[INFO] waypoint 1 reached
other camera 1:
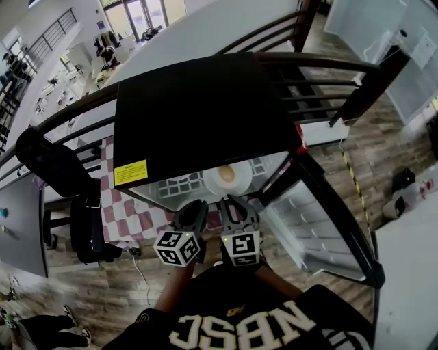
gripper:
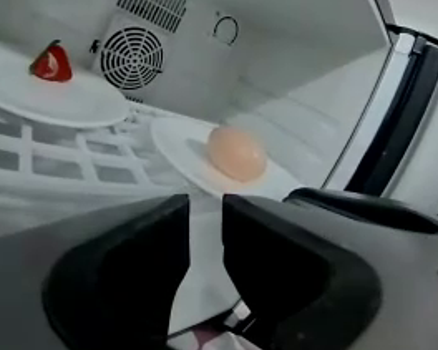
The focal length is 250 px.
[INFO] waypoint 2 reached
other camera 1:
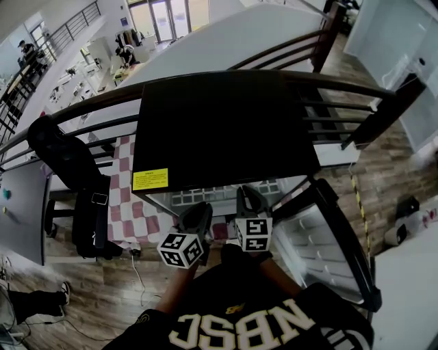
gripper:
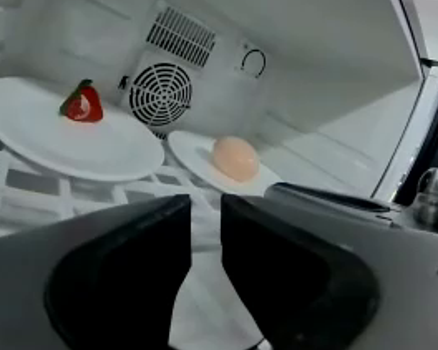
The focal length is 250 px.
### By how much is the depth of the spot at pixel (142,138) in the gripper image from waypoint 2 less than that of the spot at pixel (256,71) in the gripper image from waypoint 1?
121 millimetres

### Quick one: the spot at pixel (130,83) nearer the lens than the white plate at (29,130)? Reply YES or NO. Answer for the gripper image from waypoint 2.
NO

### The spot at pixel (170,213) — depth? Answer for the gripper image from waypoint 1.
97 millimetres

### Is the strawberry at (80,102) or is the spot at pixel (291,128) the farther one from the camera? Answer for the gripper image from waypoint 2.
The spot at pixel (291,128)

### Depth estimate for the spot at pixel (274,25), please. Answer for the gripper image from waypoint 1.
299 millimetres

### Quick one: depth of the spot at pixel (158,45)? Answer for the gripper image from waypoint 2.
245 millimetres

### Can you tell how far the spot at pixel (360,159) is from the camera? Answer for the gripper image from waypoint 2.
282 millimetres

